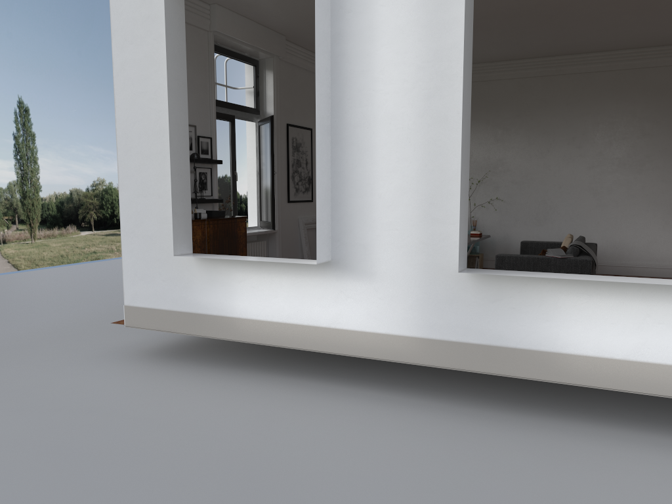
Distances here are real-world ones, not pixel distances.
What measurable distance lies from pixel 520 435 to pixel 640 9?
6.49 m

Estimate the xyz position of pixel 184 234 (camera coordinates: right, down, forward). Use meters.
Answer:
(-1.57, -0.31, 6.04)

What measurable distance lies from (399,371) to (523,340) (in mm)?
1797

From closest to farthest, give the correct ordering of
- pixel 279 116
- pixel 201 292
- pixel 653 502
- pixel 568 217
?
1. pixel 653 502
2. pixel 201 292
3. pixel 279 116
4. pixel 568 217

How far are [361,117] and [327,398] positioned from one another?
8.55 feet

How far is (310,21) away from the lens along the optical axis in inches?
336

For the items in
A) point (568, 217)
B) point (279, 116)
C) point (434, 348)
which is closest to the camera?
point (434, 348)

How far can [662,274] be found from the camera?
10.4 m

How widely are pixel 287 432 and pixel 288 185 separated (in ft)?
19.2

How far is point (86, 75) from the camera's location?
33.1ft

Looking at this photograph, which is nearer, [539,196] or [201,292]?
[201,292]

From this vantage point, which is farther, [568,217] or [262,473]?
[568,217]

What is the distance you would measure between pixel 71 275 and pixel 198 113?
767 centimetres

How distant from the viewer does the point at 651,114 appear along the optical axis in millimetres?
10168

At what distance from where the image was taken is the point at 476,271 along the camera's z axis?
474 centimetres

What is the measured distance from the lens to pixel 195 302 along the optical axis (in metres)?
6.23

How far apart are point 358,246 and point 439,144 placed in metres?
1.16

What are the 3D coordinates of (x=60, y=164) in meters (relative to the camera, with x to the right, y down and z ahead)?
(-4.59, -1.67, 9.71)

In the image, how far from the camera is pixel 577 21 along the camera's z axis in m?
8.56

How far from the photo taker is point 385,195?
5.17m

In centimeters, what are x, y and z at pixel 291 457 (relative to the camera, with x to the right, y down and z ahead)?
(-33, 141, 426)

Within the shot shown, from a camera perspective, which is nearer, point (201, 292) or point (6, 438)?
point (6, 438)

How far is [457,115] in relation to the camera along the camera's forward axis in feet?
15.8
